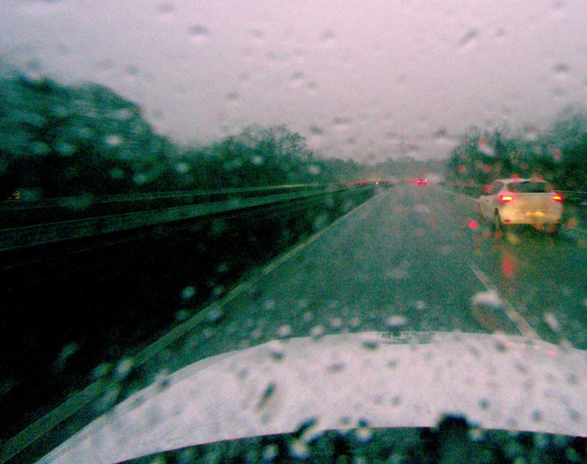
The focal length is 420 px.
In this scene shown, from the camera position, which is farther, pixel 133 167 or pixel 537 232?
pixel 133 167

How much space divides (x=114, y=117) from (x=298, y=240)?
92.3 feet

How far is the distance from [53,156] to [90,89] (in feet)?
27.0

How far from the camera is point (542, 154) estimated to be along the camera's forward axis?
28.5ft

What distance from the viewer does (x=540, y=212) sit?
8918mm

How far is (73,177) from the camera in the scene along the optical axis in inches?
1167

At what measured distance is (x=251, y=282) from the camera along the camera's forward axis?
6.62 metres

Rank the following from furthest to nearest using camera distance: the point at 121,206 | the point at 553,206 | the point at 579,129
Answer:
the point at 579,129 > the point at 553,206 > the point at 121,206

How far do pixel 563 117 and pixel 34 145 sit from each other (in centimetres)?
3730

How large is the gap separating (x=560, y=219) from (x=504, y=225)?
4.38ft

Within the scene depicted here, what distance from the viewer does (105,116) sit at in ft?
106

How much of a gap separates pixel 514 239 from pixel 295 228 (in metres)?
6.23

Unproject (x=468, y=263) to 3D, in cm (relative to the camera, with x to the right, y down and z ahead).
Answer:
(297, 57, 676)

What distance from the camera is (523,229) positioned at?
9.13 m

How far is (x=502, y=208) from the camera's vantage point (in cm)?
970

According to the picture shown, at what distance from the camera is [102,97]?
34011 mm

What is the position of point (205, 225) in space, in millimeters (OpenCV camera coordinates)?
(-1525, -151, 8447)

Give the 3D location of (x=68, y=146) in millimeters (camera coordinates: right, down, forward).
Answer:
(-13265, -5389, 29231)

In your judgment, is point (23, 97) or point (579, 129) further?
point (579, 129)

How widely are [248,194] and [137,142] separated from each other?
26975mm

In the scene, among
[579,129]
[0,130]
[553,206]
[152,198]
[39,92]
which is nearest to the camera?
[152,198]

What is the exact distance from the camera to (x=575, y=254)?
28.7 ft

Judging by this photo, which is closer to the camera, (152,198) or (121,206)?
(121,206)
